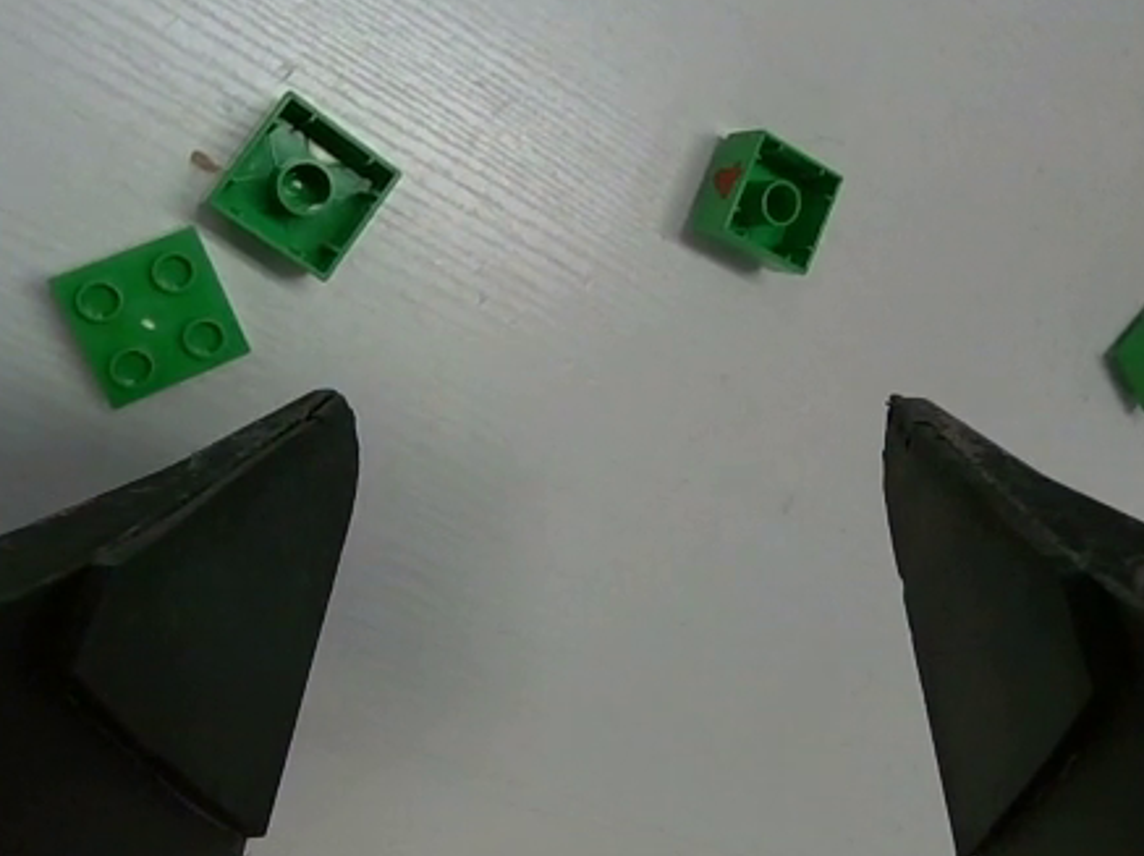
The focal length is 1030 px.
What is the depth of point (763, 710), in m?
0.335
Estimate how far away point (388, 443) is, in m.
0.271
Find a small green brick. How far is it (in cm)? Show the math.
Pixel: (153, 320)
Edge pixels: (120, 253), (178, 380)
Size in pixels = √((178 - 120)² + (380 - 253)²) = 140 px
Real size ≈ 3.0 cm
Depth = focal length × real size / size in pixels = 1030 × 3.0 / 140 = 22.1 cm
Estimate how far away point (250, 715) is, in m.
0.112
